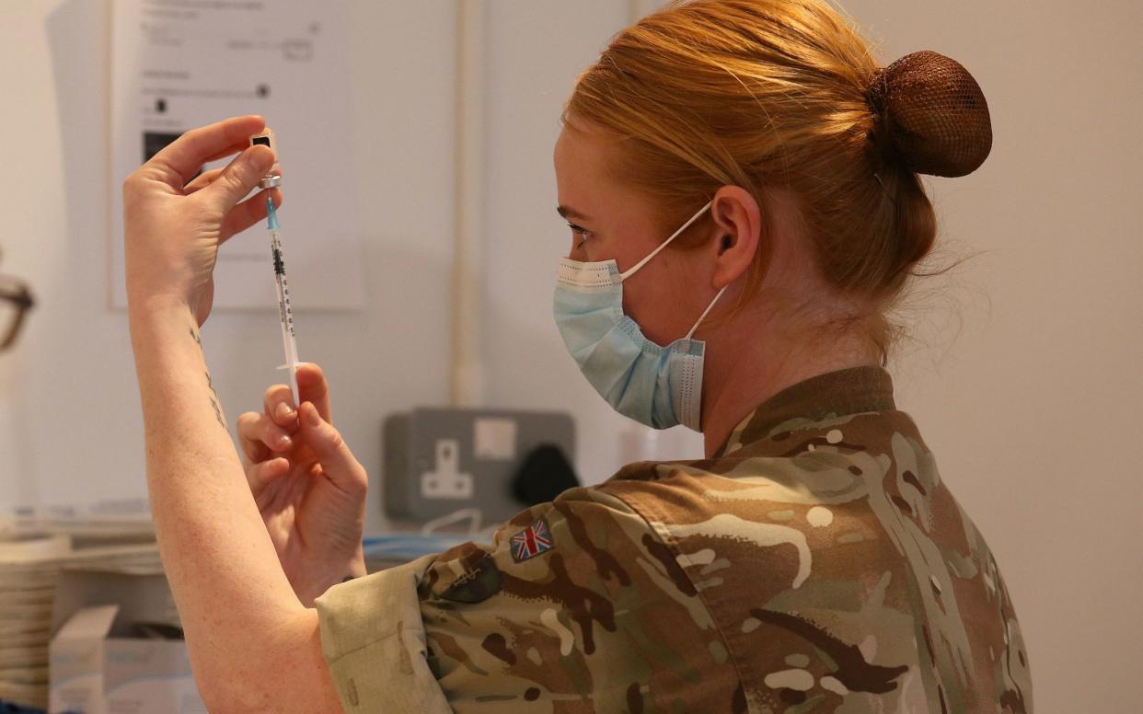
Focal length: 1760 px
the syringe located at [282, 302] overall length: 14.9 centimeters.
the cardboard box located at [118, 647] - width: 14.9 centimeters.
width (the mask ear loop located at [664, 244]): 0.4 centimeters.
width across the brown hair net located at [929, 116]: 8.3 centimeters.
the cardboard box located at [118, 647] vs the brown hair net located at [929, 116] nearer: The brown hair net.
